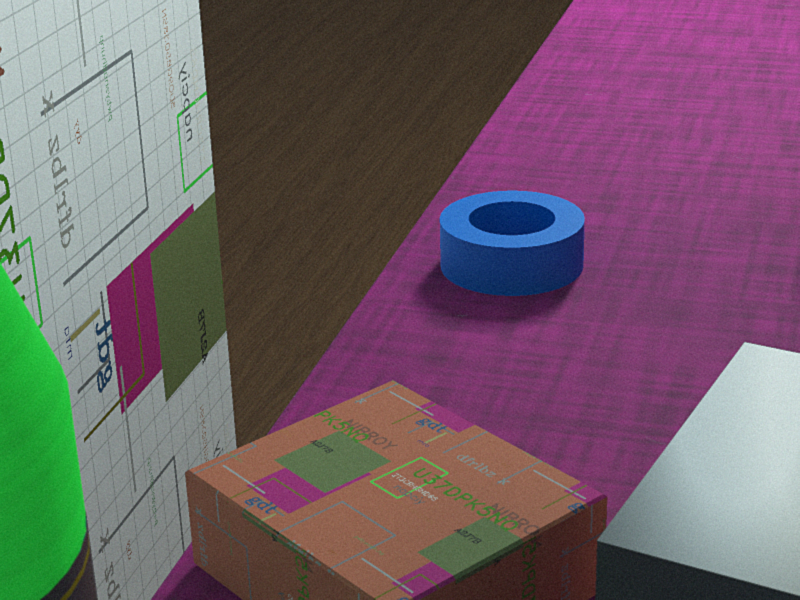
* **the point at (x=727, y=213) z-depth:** 25.2 inches
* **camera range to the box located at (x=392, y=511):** 15.8 inches
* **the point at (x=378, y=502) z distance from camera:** 15.9 inches
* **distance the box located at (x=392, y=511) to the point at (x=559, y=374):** 5.4 inches
